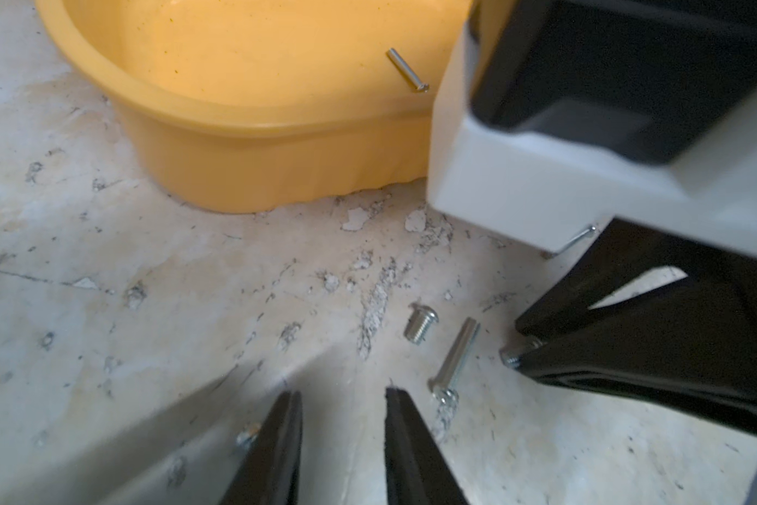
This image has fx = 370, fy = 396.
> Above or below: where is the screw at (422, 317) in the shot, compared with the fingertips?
above
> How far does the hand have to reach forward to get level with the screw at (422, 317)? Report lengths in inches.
about 1.7 inches
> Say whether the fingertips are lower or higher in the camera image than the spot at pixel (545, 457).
higher
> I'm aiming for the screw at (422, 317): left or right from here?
right
